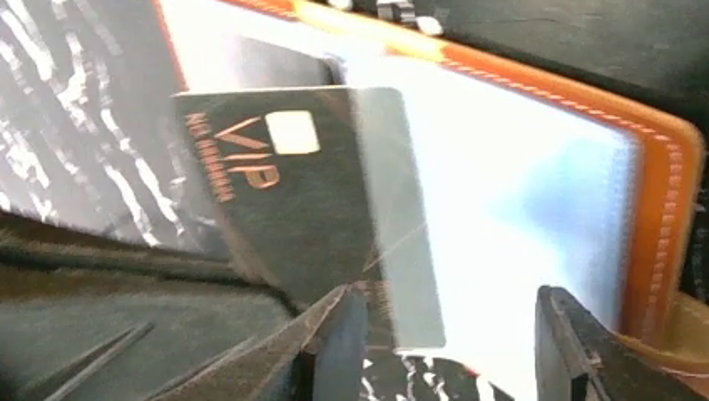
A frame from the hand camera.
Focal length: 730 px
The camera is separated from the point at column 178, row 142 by 0.277 meters.
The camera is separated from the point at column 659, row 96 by 0.121 meters.
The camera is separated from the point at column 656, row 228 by 0.129 meters.
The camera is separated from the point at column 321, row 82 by 0.172 meters.
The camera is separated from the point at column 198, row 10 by 0.199 meters.
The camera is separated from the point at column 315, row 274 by 0.196 meters.
